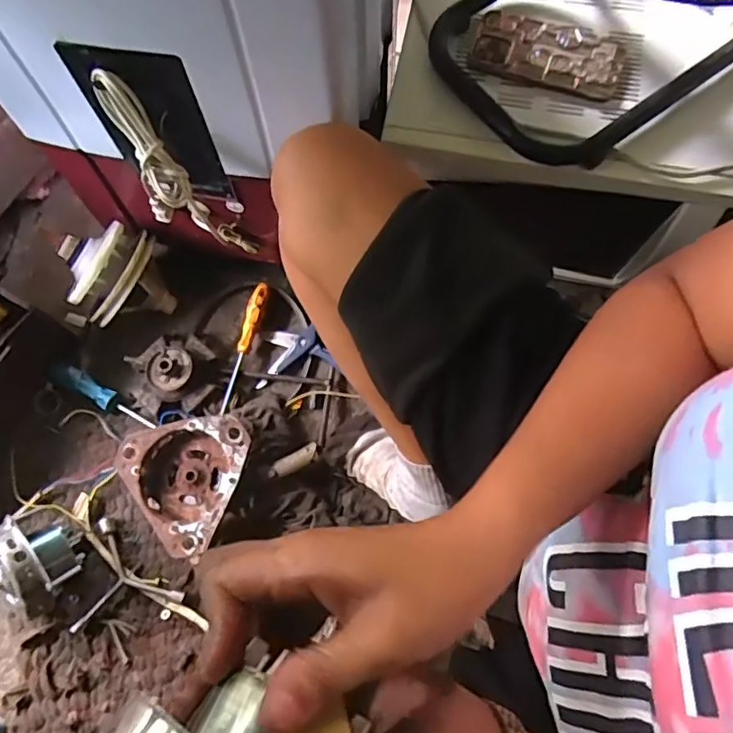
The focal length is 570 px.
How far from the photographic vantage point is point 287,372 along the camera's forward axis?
79.5cm

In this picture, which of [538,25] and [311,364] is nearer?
[538,25]

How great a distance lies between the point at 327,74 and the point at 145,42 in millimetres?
156

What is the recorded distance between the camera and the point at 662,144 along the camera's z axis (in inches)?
23.60

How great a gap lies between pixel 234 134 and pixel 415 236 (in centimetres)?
21.2

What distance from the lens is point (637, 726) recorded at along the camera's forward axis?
0.953 ft

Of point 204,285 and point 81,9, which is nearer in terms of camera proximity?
point 81,9

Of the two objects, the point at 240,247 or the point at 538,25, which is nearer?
the point at 538,25

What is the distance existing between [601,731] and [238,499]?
0.494 m

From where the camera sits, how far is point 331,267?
19.50 inches

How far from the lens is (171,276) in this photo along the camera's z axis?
82.6 centimetres

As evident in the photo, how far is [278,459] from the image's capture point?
727 millimetres

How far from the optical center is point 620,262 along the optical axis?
0.788m

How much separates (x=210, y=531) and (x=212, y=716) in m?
0.476

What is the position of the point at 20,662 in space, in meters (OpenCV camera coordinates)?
(-0.413, 0.353, 0.673)

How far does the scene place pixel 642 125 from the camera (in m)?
0.600

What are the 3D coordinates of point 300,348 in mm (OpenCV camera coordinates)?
(-92, -25, 793)

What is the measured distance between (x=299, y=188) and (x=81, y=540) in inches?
20.29

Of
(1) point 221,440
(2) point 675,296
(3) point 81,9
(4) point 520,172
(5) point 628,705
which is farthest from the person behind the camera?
(1) point 221,440

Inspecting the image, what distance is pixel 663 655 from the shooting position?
23.8cm

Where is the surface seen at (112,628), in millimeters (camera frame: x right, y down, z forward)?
(-310, 318, 689)

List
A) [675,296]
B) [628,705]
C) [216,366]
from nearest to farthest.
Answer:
[628,705] < [675,296] < [216,366]

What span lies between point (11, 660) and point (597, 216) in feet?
2.992
